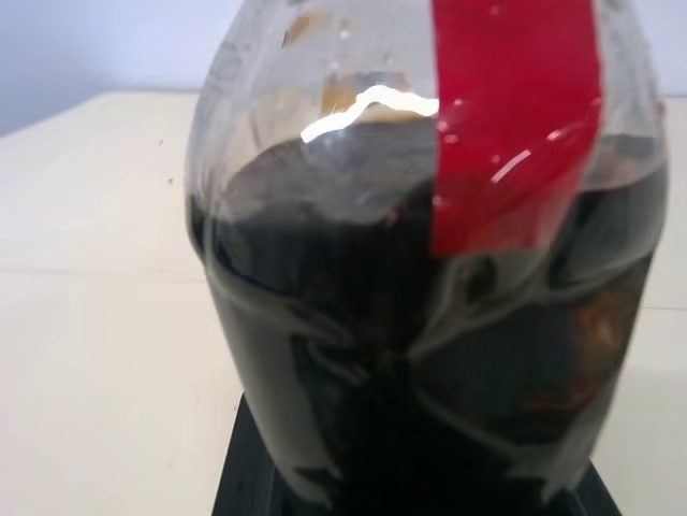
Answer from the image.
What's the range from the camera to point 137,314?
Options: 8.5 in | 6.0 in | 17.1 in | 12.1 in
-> 8.5 in
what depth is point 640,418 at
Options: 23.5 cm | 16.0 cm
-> 16.0 cm
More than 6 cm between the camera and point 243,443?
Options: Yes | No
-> Yes
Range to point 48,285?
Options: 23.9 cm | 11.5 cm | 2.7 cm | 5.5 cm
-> 23.9 cm
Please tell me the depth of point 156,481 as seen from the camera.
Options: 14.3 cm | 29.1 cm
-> 14.3 cm
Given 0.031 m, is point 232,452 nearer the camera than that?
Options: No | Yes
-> No
